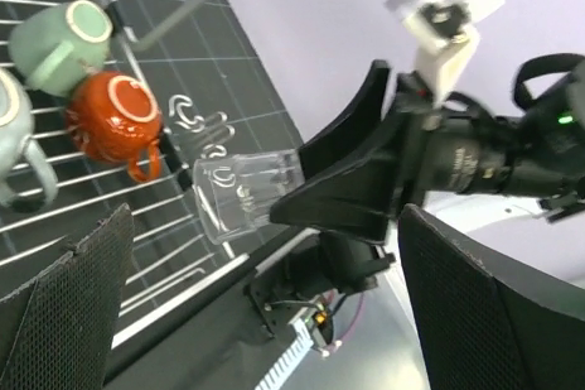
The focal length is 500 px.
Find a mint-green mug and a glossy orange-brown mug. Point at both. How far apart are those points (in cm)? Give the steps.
Mint-green mug: at (61, 44), depth ≈ 43.3 cm
Glossy orange-brown mug: at (114, 118), depth ≈ 43.3 cm
Gap across the image ≈ 8.0 cm
Depth gap = 43.3 − 43.3 = 0.0 cm
Distance = √(gap across the image² + depth gap²) = √(8.0² + 0.0²) = 8.0 cm
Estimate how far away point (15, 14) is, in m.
0.52
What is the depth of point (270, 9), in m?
0.91
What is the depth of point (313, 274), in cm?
62.5
